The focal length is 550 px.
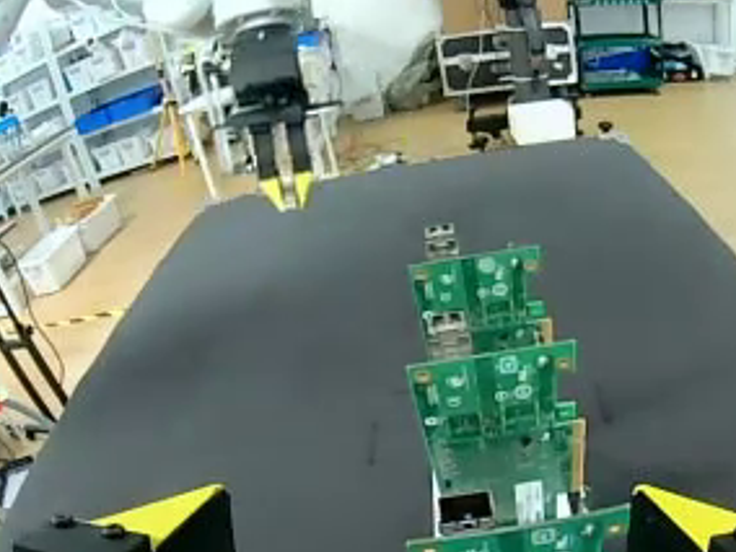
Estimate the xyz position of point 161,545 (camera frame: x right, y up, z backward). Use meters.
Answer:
(-0.035, -0.043, -0.078)

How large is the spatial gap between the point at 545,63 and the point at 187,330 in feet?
8.08

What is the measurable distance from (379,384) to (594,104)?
353.8 cm

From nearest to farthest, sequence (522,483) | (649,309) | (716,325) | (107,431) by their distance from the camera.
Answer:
(522,483) → (716,325) → (649,309) → (107,431)

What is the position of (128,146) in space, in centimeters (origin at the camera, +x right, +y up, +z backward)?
(-223.2, 119.3, -462.5)

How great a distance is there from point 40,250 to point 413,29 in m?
3.07

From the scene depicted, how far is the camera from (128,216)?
3634mm

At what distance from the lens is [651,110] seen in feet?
10.02

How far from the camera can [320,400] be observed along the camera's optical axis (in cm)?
42.3

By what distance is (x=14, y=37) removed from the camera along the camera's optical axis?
13.137 ft

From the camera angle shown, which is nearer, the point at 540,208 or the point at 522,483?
the point at 522,483

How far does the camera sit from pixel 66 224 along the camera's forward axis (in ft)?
10.70

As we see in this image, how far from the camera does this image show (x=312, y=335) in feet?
1.64

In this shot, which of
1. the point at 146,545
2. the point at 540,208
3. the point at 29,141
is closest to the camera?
the point at 146,545

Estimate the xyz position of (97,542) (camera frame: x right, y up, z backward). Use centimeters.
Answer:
(-4.3, -3.9, -6.9)

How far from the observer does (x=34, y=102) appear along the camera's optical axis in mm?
4515

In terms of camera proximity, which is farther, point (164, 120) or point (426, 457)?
point (164, 120)

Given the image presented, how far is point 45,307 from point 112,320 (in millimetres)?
757

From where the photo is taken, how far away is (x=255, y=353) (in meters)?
0.50

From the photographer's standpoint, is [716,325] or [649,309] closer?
[716,325]

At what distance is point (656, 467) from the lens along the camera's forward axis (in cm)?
28.5

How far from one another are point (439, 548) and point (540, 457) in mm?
107

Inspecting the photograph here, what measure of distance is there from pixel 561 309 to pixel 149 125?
4.79m
